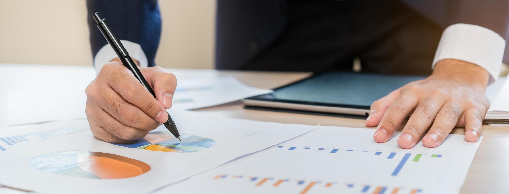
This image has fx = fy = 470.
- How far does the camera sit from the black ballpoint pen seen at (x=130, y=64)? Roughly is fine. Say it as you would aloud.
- forty-two centimetres
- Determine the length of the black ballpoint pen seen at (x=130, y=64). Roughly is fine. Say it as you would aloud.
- thirteen centimetres
